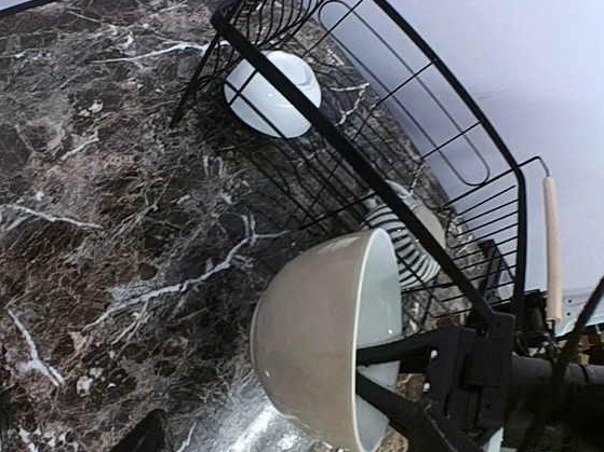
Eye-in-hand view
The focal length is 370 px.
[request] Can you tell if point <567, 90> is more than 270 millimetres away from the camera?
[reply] Yes
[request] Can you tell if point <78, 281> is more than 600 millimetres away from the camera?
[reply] No
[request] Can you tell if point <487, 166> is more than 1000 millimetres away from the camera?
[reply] No
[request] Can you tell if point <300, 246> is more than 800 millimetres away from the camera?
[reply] No
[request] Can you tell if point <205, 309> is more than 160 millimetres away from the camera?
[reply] Yes
